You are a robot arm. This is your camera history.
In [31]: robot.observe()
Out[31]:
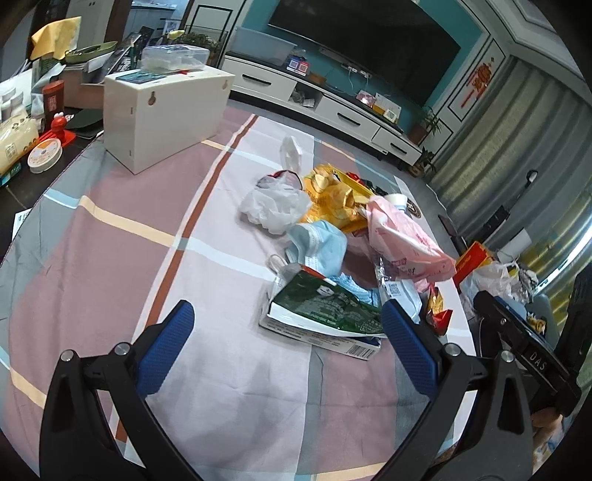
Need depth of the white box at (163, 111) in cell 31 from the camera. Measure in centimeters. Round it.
21
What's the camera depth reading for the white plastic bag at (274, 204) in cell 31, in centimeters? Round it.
24
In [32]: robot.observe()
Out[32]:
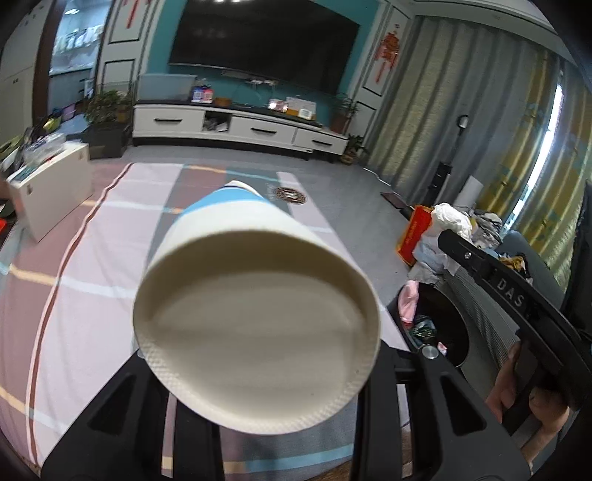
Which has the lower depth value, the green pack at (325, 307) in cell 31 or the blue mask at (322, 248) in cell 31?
green pack
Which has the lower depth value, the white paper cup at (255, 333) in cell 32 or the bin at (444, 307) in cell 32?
white paper cup
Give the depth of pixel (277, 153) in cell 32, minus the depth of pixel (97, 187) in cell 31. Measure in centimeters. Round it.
187
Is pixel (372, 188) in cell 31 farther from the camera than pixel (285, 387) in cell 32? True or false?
True.
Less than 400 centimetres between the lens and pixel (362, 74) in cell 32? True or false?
True.
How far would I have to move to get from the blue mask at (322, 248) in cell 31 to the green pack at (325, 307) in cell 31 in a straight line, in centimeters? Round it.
7
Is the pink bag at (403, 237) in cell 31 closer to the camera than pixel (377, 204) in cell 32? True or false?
True.
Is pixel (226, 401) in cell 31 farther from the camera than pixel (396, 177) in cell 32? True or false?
False.
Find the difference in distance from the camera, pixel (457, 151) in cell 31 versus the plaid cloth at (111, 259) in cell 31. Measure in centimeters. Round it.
187
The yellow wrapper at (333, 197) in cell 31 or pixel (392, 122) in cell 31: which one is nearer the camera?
yellow wrapper at (333, 197) in cell 31
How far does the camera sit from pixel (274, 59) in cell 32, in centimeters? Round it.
160
